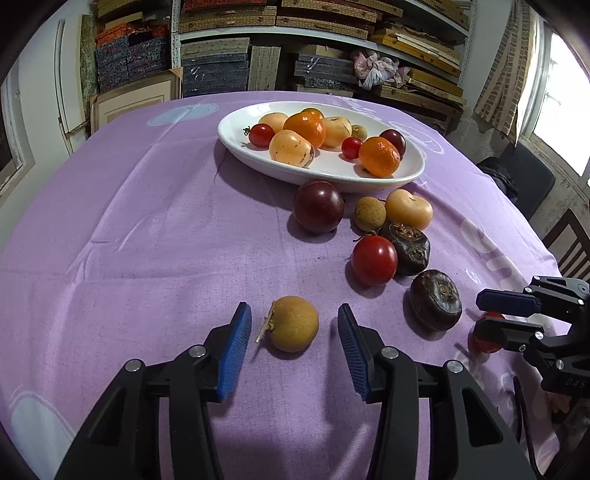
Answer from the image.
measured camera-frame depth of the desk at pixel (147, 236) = 159 mm
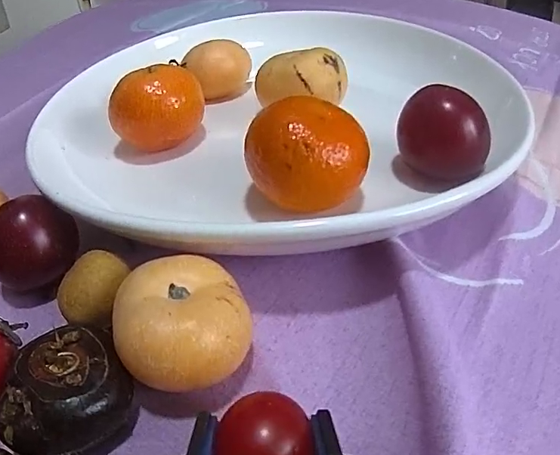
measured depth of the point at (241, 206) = 193 mm
